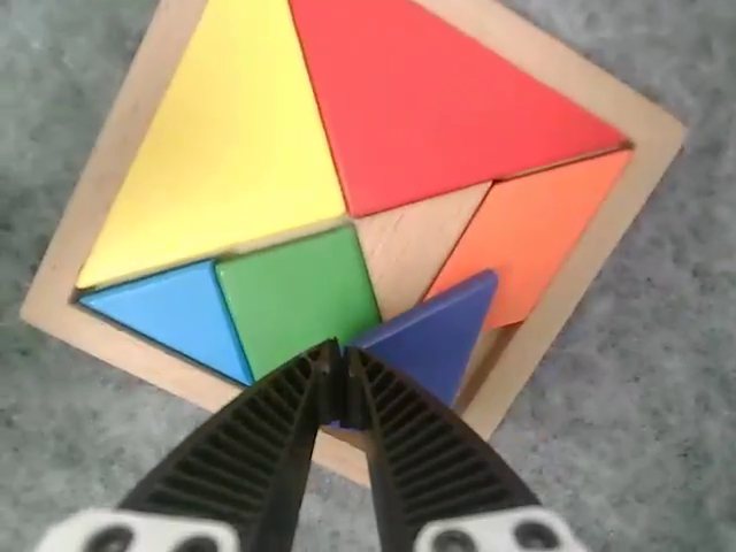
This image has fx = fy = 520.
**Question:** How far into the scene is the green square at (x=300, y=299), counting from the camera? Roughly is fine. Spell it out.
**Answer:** One hundred twenty-eight millimetres.

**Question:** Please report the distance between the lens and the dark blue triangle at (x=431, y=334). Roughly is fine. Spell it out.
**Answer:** One hundred twenty-three millimetres.

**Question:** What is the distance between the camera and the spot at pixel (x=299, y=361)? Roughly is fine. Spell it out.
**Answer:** One hundred twelve millimetres.

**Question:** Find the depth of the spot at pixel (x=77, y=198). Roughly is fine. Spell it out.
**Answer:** One hundred twenty-three millimetres.

